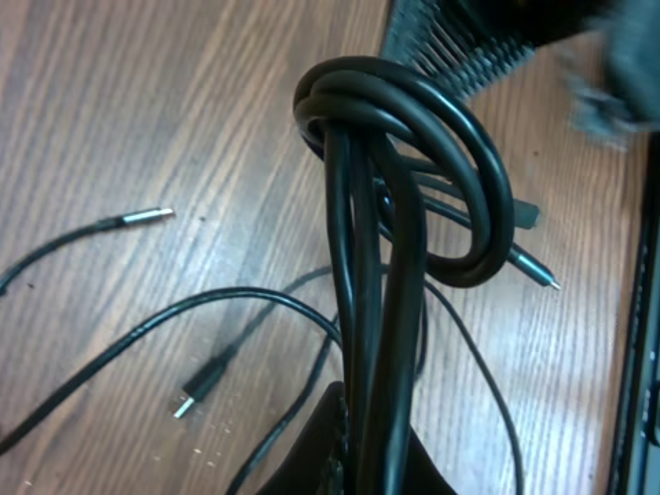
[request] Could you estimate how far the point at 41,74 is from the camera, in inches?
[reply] About 11.7 in
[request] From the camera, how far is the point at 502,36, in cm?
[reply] About 16.3 cm
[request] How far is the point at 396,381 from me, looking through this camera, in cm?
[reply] About 6.7 cm
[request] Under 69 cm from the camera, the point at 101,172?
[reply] Yep
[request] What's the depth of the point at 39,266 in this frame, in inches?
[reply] About 10.9 in
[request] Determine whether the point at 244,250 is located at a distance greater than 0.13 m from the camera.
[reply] Yep
